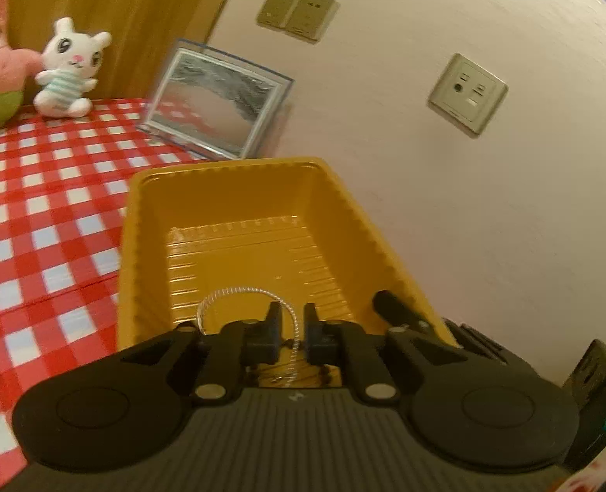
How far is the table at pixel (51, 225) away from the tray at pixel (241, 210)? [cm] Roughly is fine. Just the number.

22

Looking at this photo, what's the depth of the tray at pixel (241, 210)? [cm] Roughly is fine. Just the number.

31

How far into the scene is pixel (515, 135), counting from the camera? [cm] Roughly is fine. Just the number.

28

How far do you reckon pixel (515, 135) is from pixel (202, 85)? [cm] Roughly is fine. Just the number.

47

